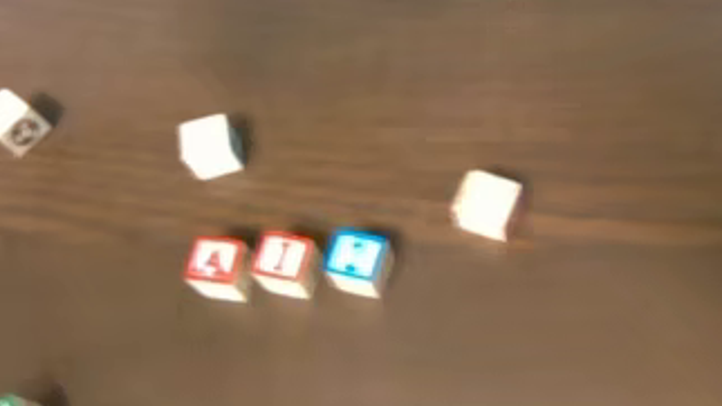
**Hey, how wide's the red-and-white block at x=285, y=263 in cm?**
A grasp on the red-and-white block at x=285, y=263 requires a jaw opening of about 3.7cm.

